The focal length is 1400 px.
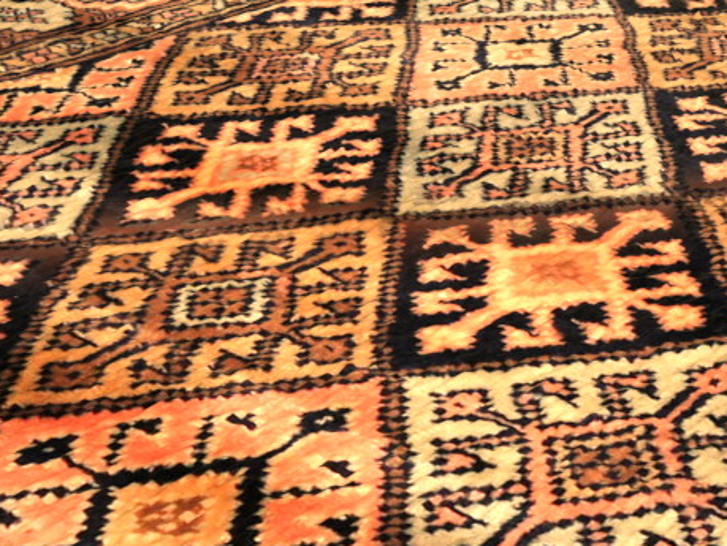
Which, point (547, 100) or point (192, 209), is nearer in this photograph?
point (192, 209)

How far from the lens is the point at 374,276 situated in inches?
115

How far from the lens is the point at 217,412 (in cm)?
246

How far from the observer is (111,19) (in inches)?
173

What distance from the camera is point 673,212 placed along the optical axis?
10.6 ft

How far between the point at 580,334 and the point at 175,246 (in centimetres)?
90

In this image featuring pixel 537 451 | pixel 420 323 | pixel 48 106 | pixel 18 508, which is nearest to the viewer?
pixel 18 508

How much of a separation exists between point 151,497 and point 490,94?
6.52ft

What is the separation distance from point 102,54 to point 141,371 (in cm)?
179

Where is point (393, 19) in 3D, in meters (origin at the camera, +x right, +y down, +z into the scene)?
(0.10, -0.79, 4.47)

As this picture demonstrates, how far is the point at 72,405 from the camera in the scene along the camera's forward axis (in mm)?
2466

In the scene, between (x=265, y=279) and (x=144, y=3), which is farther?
(x=144, y=3)

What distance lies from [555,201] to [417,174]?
13.7 inches

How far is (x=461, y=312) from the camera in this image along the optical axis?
2.78 m

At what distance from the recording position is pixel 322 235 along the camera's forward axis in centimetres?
309

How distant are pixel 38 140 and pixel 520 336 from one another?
4.76 feet

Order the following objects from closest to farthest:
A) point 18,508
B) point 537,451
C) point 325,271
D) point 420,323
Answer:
point 18,508 → point 537,451 → point 420,323 → point 325,271

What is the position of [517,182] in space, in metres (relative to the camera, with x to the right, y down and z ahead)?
(0.37, -0.21, 3.35)

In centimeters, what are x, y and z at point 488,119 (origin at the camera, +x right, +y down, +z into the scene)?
(33, -40, 373)

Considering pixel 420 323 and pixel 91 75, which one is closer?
pixel 420 323

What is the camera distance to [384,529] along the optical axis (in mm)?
2160

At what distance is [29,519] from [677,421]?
1.11 metres

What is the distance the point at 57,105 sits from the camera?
3.73 m
